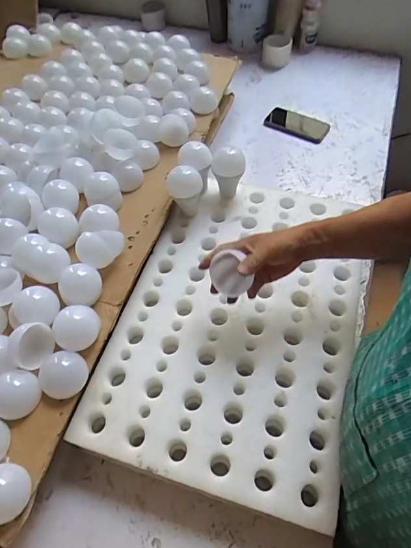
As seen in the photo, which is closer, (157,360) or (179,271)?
(157,360)

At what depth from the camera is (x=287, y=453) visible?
0.50m

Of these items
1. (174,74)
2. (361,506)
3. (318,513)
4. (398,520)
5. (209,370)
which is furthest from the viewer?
(174,74)

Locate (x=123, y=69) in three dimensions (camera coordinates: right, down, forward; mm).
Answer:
(-211, -529, 965)

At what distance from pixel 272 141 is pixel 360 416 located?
787 mm

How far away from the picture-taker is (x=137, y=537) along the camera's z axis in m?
0.52

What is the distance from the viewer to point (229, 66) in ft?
3.40

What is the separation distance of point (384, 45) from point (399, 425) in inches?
53.68

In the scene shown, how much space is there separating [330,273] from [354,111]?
661 millimetres

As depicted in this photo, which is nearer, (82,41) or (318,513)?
(318,513)

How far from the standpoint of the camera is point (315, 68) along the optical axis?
3.850 feet

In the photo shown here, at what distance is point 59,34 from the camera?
1.13 meters

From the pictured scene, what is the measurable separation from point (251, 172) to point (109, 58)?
1.725 ft

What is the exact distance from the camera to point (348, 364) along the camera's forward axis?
0.57 m

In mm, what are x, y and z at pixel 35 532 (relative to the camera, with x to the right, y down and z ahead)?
(-240, 363, 526)

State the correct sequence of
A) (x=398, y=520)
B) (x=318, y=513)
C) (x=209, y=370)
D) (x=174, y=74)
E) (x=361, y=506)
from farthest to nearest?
(x=174, y=74)
(x=209, y=370)
(x=318, y=513)
(x=361, y=506)
(x=398, y=520)

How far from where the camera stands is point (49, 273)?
59.9 centimetres

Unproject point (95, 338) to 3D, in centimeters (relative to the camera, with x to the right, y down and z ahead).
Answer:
(-16.5, 9.8, 56.4)

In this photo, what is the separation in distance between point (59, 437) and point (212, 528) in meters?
0.25

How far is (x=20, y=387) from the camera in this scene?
51.9cm

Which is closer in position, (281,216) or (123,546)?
(123,546)

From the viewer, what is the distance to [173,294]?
0.65 m

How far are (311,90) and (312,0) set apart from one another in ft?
1.03
